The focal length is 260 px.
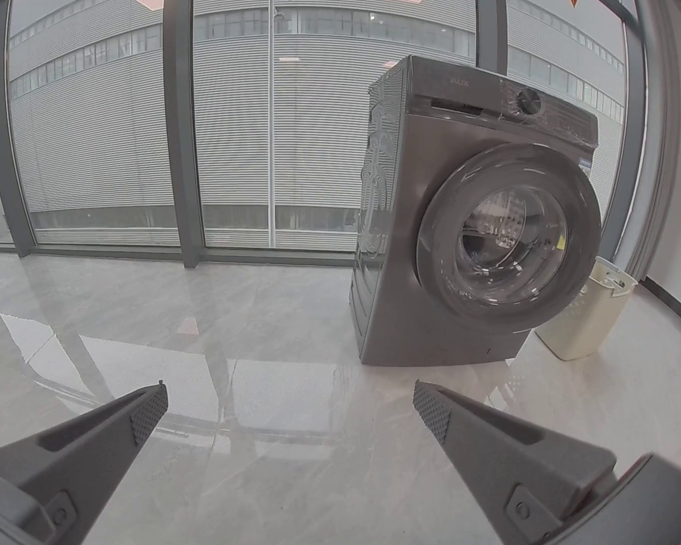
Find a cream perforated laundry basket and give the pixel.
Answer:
[587,309]

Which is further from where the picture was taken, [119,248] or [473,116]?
[119,248]

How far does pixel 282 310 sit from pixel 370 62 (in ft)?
3.87

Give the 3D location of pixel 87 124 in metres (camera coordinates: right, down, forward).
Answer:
(-1.330, -0.805, 0.856)

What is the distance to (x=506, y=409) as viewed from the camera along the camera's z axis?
2.361 feet

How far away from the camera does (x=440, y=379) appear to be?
81.4cm

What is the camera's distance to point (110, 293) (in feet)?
3.00

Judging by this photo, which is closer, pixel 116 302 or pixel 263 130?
pixel 116 302

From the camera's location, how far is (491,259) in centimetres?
70.3

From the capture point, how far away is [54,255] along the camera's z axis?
108.4cm

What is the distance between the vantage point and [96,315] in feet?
2.56

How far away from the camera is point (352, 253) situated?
145.1 centimetres

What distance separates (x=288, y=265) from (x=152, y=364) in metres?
0.83

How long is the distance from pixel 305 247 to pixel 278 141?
1.884 feet

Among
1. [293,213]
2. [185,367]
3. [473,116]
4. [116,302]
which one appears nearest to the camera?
[473,116]

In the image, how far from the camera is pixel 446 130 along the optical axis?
498 millimetres

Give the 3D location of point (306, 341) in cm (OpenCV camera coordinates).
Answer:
(-11.4, 24.1, 89.9)

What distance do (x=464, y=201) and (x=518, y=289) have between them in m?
0.38
